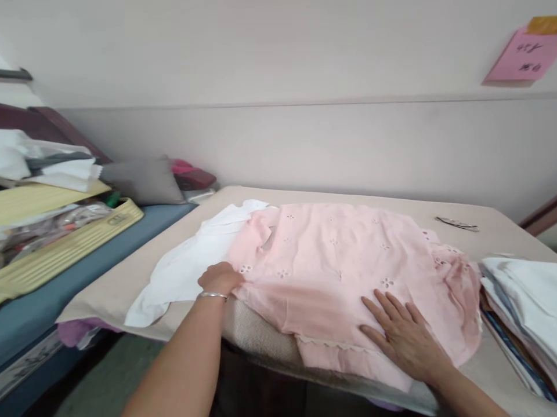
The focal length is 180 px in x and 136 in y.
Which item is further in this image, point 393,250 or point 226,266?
point 393,250

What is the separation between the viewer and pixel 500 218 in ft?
2.364

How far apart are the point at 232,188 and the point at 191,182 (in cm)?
21.5

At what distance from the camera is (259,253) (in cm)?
56.4

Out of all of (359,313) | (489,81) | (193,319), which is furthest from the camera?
(489,81)

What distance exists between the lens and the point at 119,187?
828 mm

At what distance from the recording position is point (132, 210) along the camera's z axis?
0.750m

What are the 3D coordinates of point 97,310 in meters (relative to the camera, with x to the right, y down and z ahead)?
(-0.445, 0.337, 0.467)

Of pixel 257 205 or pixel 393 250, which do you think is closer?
pixel 393 250

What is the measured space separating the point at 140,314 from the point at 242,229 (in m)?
0.368

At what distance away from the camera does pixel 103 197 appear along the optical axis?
0.799 metres

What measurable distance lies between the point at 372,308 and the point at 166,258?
0.572 metres

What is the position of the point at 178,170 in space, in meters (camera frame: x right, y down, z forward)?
(-0.511, -0.264, 0.963)

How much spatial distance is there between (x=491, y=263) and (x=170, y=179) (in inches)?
45.29

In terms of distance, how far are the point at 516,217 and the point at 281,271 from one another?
3.625 feet

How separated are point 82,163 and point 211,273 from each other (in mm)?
618

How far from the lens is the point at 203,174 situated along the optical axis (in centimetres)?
98.9

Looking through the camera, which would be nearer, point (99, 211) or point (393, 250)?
point (393, 250)

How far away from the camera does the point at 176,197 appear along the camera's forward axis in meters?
0.878

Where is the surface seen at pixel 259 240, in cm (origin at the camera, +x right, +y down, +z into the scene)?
(-6.0, 14.0, 61.2)

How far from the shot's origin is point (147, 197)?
32.78 inches

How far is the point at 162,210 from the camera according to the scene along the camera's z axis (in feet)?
2.836

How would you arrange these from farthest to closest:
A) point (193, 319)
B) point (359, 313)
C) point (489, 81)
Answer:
point (489, 81), point (359, 313), point (193, 319)
